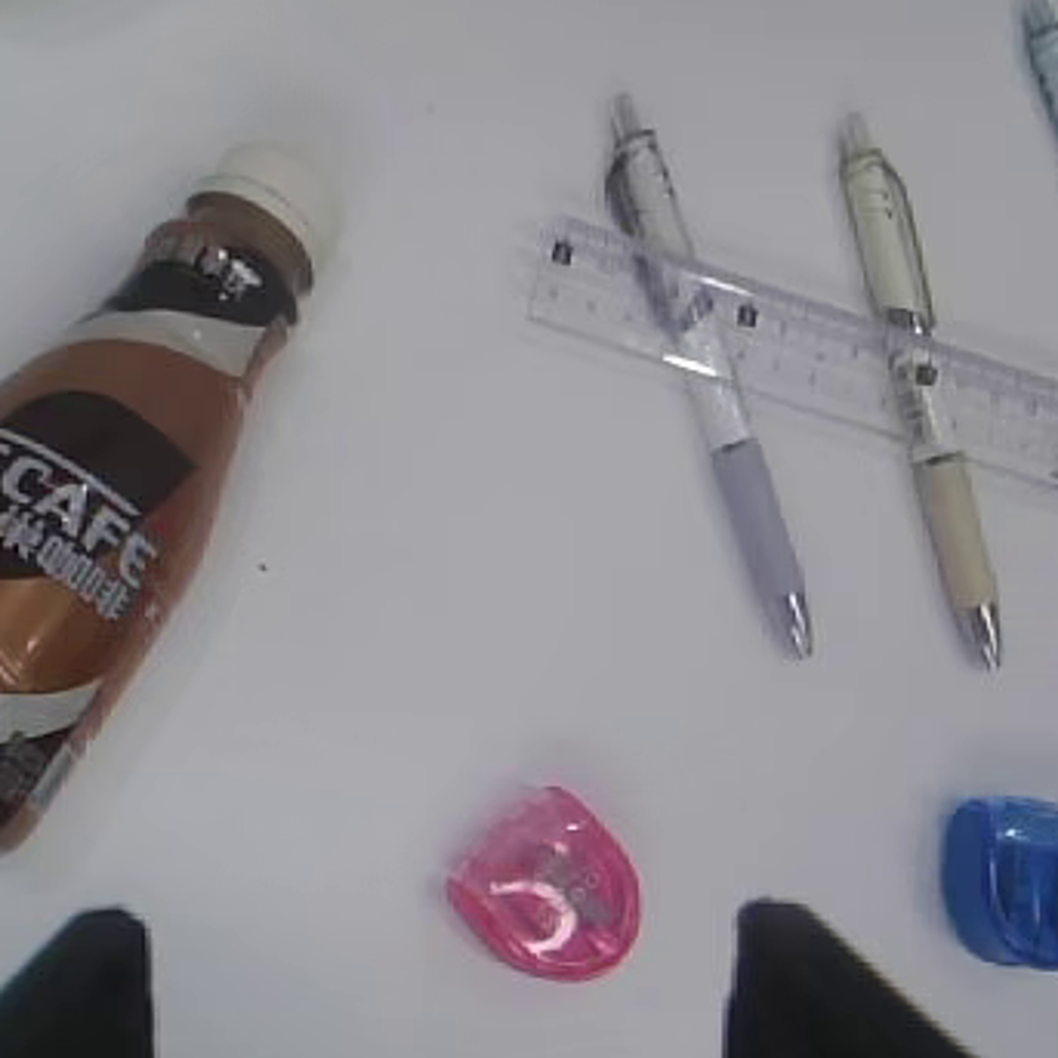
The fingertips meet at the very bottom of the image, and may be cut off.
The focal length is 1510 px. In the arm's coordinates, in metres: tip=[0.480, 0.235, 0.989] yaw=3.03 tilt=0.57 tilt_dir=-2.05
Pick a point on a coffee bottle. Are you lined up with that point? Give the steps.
Coffee bottle: at (60, 529)
Where the gripper would land: (199, 916)
Offset right in the image ≈ -0.033 m
Offset up in the image ≈ 0.074 m
Image right, in the arm's axes = (cos(yaw), sin(yaw)) = (cos(3.03), sin(3.03)) = (-0.994, 0.111)
Image up, in the arm's axes = (-sin(yaw), cos(yaw)) = (-0.111, -0.994)
Move = offset right · image right + offset up · image up = -0.033 · (-0.994, 0.111) + 0.074 · (-0.111, -0.994) = (0.025, -0.077) m
Target = tip + move = (0.480, 0.235) + (0.025, -0.077) = (0.505, 0.158) m
Length of the move = √(0.025² + (-0.077)²) = 0.081 m
Lined up (within 0.02 m)? 0.081 ≥ 0.02, so no
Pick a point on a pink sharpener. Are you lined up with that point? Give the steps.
Pink sharpener: at (544, 883)
Where the gripper would land: (199, 916)
Offset right in the image ≈ 0.076 m
Offset up in the image ≈ 0.008 m
Image right, in the arm's axes = (cos(yaw), sin(yaw)) = (cos(3.03), sin(3.03)) = (-0.994, 0.111)
Image up, in the arm's axes = (-sin(yaw), cos(yaw)) = (-0.111, -0.994)
Move = offset right · image right + offset up · image up = 0.076 · (-0.994, 0.111) + 0.008 · (-0.111, -0.994) = (-0.076, 0.000) m
Target = tip + move = (0.480, 0.235) + (-0.076, 0.000) = (0.404, 0.235) m
Length of the move = √((-0.076)² + 0.000²) = 0.076 m
Lined up (within 0.02 m)? 0.076 ≥ 0.02, so no
